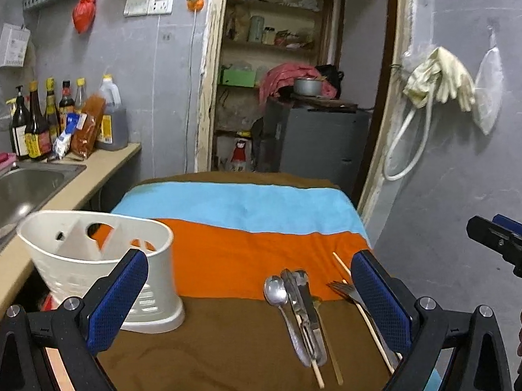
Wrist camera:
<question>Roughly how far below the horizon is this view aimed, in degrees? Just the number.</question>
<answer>29</answer>
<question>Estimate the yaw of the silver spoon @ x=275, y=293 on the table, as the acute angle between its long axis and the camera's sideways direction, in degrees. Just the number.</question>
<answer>66</answer>
